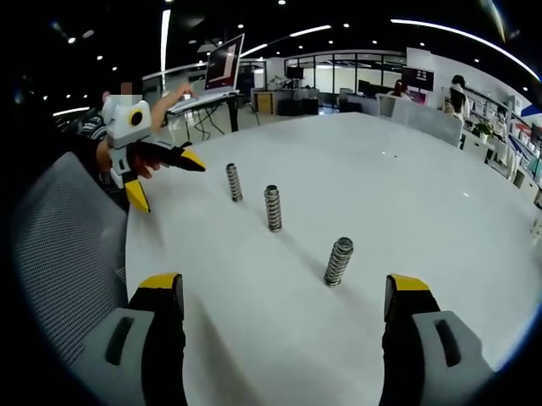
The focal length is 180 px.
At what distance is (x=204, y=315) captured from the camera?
5.02 inches

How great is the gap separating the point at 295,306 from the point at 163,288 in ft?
0.35

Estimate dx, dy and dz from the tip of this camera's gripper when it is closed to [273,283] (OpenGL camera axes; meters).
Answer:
(-0.007, -0.016, -0.030)

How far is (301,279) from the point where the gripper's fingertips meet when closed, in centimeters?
3.9

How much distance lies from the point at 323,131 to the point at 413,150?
1.053ft

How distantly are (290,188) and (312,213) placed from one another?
69mm

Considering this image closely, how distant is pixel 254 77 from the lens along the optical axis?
4590 mm

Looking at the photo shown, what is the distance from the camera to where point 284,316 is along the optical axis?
12.8 cm

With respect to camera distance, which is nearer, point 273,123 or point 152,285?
point 152,285

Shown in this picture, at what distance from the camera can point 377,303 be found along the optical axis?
0.12 m

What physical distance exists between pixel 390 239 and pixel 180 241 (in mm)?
263

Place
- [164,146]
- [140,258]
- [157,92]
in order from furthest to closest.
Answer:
[157,92]
[164,146]
[140,258]

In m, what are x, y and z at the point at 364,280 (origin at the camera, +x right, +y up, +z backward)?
(0.084, -0.077, -0.146)

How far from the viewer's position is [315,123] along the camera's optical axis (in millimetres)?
664

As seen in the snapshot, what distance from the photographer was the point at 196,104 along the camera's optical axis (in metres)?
0.48

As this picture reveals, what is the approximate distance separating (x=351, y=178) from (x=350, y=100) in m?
4.54

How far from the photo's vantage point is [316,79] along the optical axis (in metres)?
4.52

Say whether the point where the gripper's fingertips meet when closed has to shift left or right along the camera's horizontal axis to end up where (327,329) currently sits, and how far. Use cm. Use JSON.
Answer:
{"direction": "right", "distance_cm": 3.7}

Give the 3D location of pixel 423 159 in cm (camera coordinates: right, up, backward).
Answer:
(42.2, 12.0, -38.2)

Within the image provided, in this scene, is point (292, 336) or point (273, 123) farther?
point (273, 123)

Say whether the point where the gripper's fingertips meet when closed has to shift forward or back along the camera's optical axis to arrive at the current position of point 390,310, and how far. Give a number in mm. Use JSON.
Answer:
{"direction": "back", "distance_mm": 61}

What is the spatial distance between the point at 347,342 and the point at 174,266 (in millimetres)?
192

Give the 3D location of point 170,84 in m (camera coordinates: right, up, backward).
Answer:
(-3.116, 3.423, -3.727)

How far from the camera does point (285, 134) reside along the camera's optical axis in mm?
542

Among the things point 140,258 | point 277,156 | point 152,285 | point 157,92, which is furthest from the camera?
point 157,92

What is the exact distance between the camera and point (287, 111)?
410.4 cm

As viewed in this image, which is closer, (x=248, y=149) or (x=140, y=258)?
(x=140, y=258)
